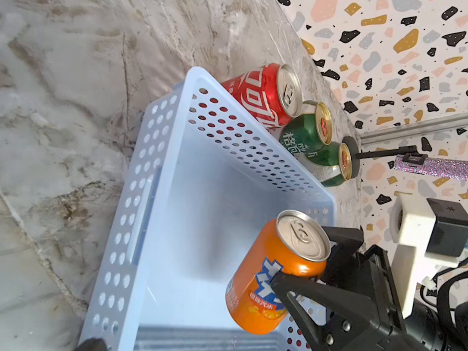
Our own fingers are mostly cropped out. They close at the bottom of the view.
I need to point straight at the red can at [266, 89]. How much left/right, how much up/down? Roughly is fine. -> Needs 0.02 metres right and 0.04 metres up to point at the red can at [266, 89].
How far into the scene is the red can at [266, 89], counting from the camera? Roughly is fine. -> Estimated at 0.29 metres.
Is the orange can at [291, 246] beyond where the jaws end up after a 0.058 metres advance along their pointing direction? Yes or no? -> yes
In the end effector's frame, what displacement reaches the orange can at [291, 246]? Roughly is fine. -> Using the gripper's own axes, the move from the fingertips to the orange can at [291, 246] is 0.04 metres right, 0.06 metres down and 0.13 metres forward.
